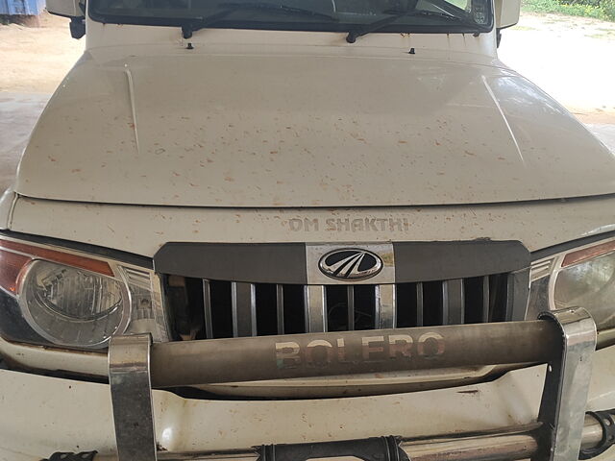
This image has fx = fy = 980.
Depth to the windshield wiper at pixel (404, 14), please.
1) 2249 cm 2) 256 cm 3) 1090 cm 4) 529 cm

2) 256 cm

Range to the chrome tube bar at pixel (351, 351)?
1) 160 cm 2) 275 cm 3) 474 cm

1) 160 cm

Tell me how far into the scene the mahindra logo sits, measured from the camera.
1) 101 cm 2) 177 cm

2) 177 cm

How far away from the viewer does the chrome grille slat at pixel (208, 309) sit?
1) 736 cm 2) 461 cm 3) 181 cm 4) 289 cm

3) 181 cm

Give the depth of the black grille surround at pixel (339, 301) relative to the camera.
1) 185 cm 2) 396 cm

1) 185 cm

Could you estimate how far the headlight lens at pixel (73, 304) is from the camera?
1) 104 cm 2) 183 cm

2) 183 cm

